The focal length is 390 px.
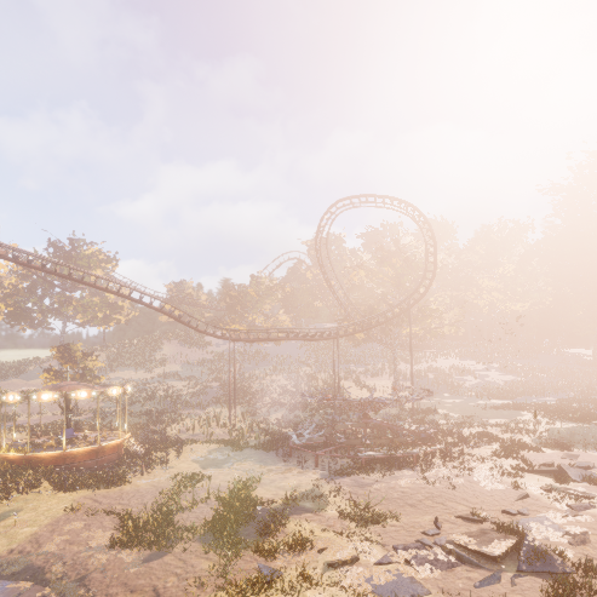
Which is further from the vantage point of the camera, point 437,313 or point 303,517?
point 437,313

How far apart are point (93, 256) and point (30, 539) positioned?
180 ft

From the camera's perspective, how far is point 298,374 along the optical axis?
194ft

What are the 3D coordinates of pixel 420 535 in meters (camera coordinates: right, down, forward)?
(4.76, 9.26, 13.89)

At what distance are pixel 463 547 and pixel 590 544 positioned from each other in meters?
4.63

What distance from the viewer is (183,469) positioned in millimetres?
24446

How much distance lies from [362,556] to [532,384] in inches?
2046

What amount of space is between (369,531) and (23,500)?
56.1ft

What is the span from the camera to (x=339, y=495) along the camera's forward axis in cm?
1783

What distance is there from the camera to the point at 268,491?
19.3 m

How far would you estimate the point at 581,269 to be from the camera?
2562 inches

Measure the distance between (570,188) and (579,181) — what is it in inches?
93.1

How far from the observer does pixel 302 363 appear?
6839 cm

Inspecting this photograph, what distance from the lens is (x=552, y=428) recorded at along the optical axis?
28.1 m

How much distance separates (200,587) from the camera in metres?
11.1

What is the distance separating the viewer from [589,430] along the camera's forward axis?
88.2 ft

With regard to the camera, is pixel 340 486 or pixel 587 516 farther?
pixel 340 486

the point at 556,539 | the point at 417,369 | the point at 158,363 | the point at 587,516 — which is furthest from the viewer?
the point at 158,363

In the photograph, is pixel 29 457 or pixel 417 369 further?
pixel 417 369

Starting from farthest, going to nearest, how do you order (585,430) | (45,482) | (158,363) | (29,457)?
(158,363) → (585,430) → (29,457) → (45,482)

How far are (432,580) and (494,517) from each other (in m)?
5.85

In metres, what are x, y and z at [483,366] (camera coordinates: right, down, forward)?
(33.42, 12.39, 66.01)

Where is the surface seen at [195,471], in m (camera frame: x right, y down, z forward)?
(-6.29, 10.83, 23.76)
